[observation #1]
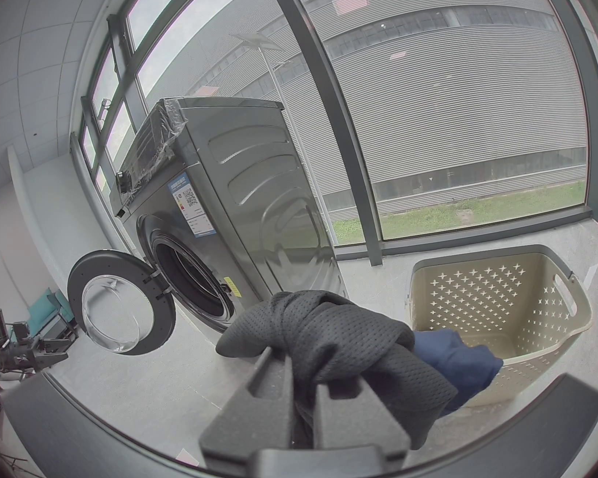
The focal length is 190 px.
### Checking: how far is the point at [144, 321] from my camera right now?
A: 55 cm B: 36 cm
A

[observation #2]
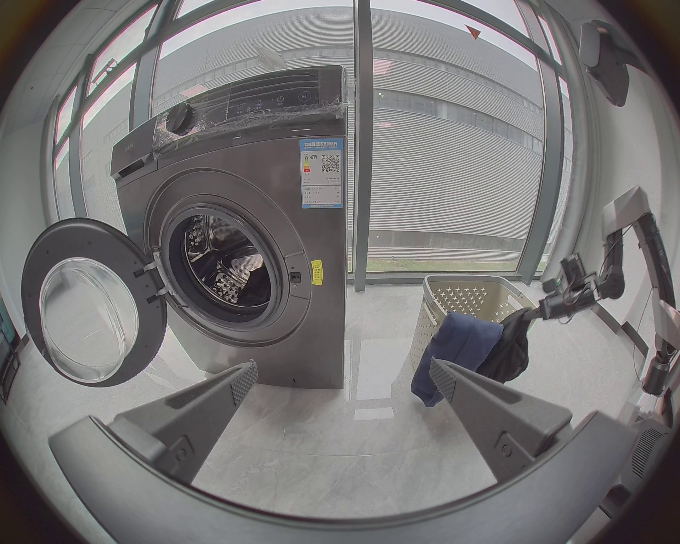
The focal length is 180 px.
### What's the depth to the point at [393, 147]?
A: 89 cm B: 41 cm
A

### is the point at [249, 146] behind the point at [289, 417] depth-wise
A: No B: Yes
A

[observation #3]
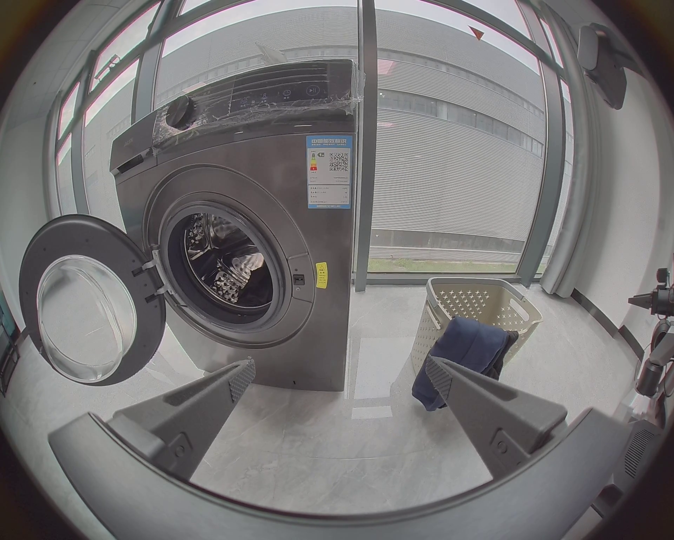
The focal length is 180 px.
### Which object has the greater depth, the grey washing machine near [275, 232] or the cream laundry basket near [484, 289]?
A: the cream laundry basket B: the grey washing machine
A

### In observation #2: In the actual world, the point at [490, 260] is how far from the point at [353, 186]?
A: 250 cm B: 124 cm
B

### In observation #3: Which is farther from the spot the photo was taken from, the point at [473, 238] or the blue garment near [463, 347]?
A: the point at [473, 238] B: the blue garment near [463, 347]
A

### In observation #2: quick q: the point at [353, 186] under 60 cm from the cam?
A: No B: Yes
A

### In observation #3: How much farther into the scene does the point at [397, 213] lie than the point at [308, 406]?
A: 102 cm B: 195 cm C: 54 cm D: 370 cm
C

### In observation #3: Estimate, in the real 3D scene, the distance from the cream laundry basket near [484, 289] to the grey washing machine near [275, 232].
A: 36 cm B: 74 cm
B

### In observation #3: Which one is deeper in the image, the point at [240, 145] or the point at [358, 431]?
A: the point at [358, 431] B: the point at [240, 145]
A

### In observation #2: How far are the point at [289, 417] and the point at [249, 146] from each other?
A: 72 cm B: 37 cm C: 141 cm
A

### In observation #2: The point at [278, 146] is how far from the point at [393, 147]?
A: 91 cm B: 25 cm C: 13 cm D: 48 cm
A

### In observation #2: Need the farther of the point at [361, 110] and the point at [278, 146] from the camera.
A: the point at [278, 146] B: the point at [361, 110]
B

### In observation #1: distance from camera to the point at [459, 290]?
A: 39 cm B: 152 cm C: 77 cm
A

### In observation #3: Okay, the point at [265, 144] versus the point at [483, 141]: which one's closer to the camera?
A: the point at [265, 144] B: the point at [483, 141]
A

